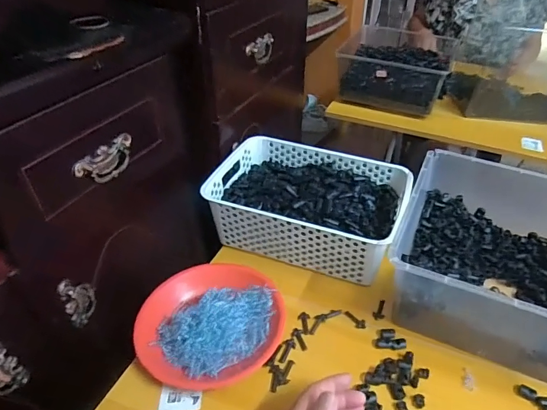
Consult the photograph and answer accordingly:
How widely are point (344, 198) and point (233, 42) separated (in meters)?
0.313

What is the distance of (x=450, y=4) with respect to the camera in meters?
1.437

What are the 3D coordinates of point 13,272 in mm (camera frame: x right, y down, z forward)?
(-299, 78, 496)

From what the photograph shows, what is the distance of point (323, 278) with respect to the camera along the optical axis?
2.142 feet

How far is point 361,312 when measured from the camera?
589 mm

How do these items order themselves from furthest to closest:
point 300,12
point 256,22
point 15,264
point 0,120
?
point 300,12 → point 256,22 → point 15,264 → point 0,120

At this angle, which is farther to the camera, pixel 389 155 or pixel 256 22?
pixel 389 155

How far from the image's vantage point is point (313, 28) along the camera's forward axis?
1.557 metres

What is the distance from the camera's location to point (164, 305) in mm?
579

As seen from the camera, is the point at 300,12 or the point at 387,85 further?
the point at 387,85

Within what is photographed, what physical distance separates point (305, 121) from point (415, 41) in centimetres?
65.9

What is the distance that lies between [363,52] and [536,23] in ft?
2.255

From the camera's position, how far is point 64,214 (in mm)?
539

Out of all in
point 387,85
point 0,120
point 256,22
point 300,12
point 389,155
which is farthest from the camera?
point 389,155

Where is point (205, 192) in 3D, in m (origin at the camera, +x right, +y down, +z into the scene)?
(-0.105, -0.019, 0.647)

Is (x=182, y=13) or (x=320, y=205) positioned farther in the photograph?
(x=320, y=205)

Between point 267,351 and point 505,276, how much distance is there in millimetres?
396

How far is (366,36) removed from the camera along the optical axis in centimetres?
186.0

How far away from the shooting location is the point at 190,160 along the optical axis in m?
0.729

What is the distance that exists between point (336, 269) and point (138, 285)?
0.315 metres

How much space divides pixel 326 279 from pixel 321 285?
0.017m

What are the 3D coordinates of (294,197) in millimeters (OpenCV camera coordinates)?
(34, -13, 660)

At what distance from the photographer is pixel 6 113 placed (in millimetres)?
414
